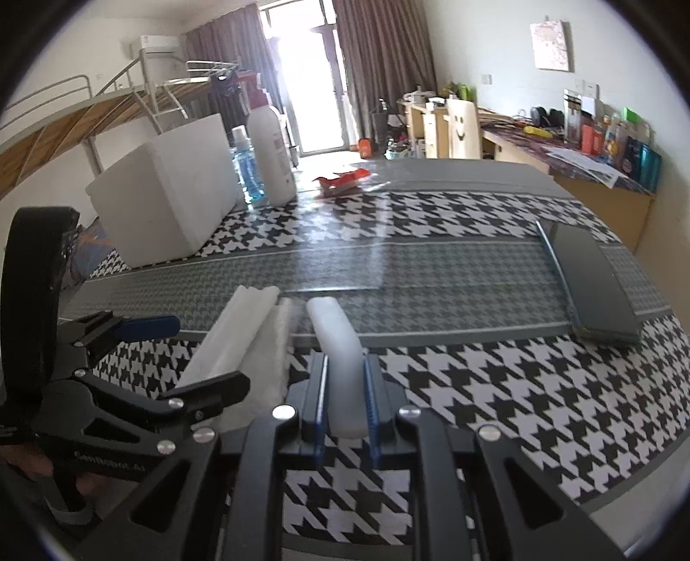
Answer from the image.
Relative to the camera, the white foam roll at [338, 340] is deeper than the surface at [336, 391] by 2 centimetres.
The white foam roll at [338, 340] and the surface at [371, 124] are 364 centimetres apart.
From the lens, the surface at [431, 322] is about 17 centimetres away.
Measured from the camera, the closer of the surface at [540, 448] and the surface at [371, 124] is the surface at [540, 448].
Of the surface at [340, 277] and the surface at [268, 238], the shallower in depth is the surface at [340, 277].
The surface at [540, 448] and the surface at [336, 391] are 12 centimetres apart.
